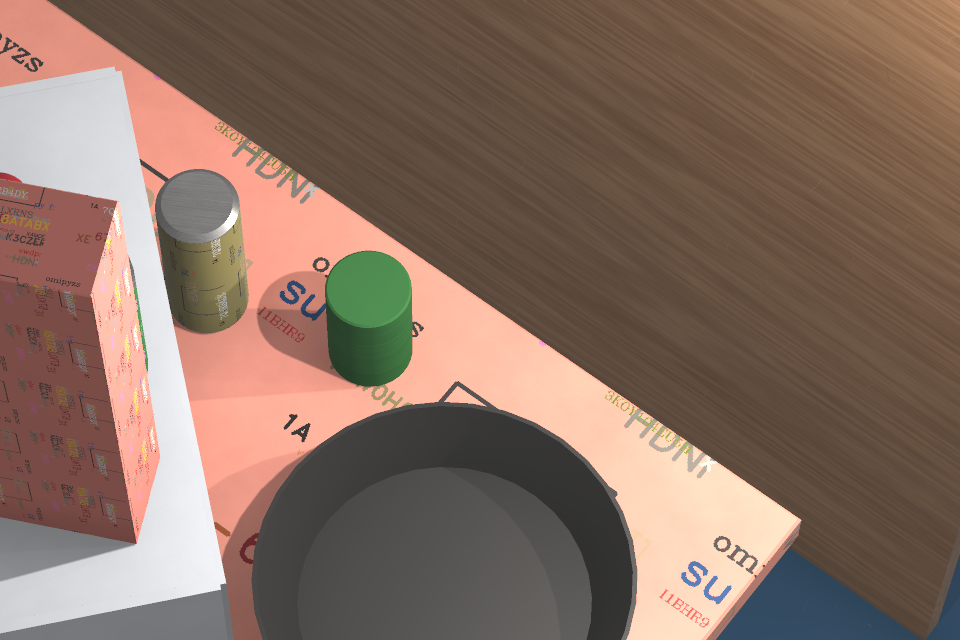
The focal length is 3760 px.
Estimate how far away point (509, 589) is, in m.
2.379
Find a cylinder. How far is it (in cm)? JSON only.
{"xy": [369, 318], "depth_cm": 237.0}
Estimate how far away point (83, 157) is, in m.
2.180
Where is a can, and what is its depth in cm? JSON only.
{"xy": [202, 250], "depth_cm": 235.4}
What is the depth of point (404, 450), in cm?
240.6
